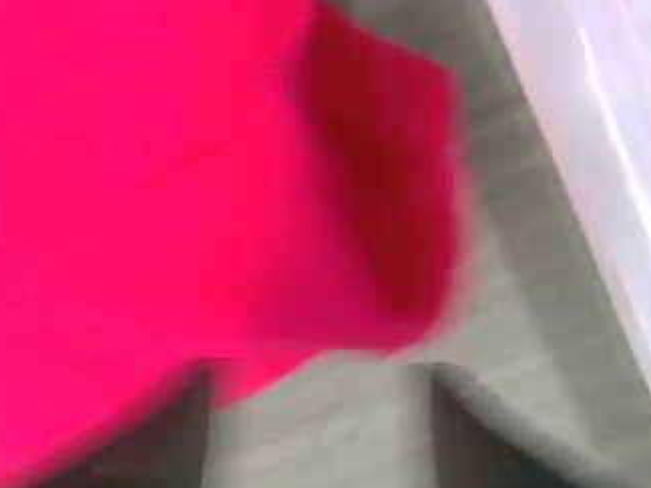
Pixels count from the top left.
1. From where the camera is, is the spot at pixel (234, 390) the more distant one compared to the spot at pixel (149, 440)? Return a boolean.
true
2. Tell me which of the spot at pixel (330, 472) and the spot at pixel (346, 69) sits nearer to the lens.
spot at pixel (346, 69)
3. Tell me the distance from the viewpoint to the spot at pixel (43, 115). (in inches)
8.7
4. Please compute the straight-line distance between the spot at pixel (43, 115) and the spot at pixel (330, 472). (in inches)
5.3
5. In this picture, how far from the camera is the spot at pixel (577, 420) (inches)?
8.6
6. From the viewpoint of this shot, is the spot at pixel (83, 21) under 6 in away? Return a boolean.
false
